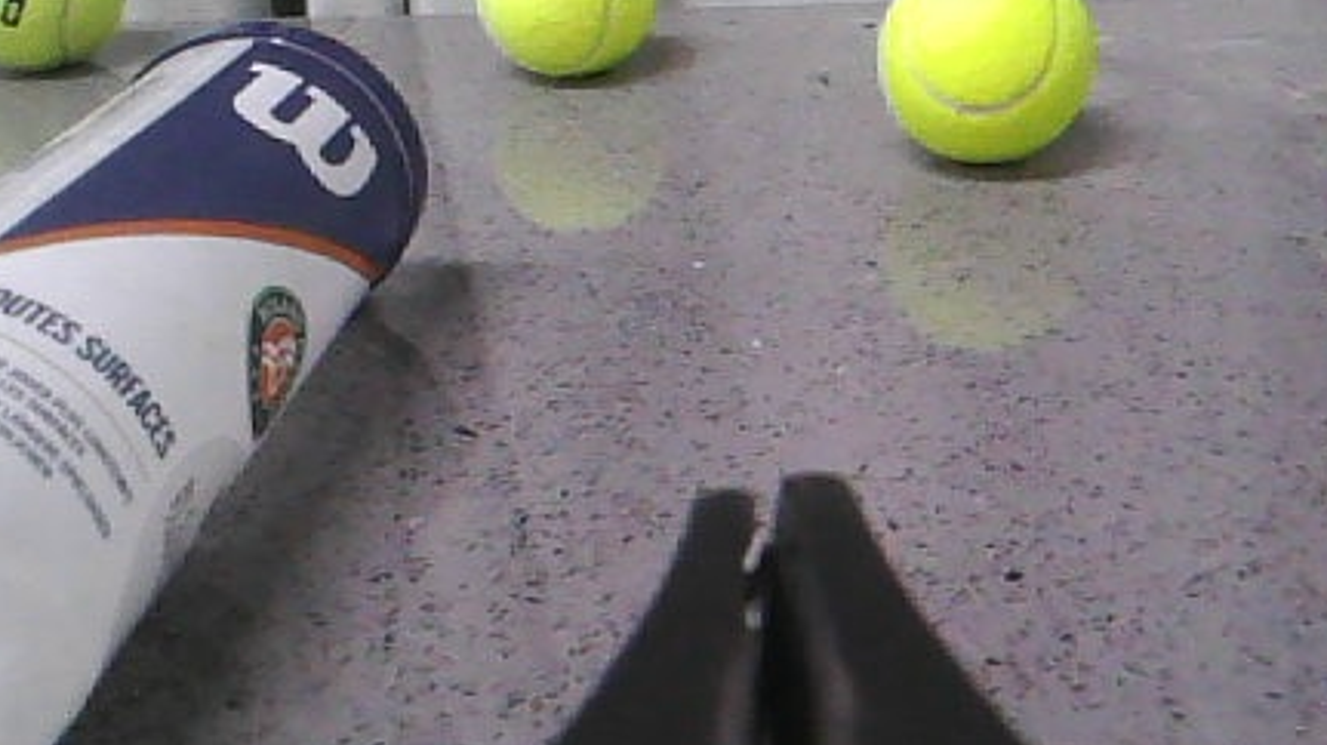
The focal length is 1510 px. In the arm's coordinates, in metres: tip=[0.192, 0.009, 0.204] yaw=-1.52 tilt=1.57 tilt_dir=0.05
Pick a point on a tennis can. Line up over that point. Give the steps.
Tennis can: at (72, 374)
Where the gripper would land: below the picture
Error right in the picture ≈ -0.116 m
Error up in the picture ≈ 0.113 m
Picture right, in the arm's axes = (cos(yaw), sin(yaw)) = (cos(-1.52), sin(-1.52)) = (0.051, -0.999)
Picture up, in the arm's axes = (-sin(yaw), cos(yaw)) = (0.999, 0.051)
Move = error right * picture right + error up * picture up = -0.116 * (0.051, -0.999) + 0.113 * (0.999, 0.051) = (0.107, 0.122) m
Goal = tip + move = (0.192, 0.009) + (0.107, 0.122) = (0.299, 0.131) m
Distance to move = sqrt(0.107^2 + 0.122^2) = 0.162 m
Lined up to begin with (within 0.02 m)? 0.162 >= 0.02, so no
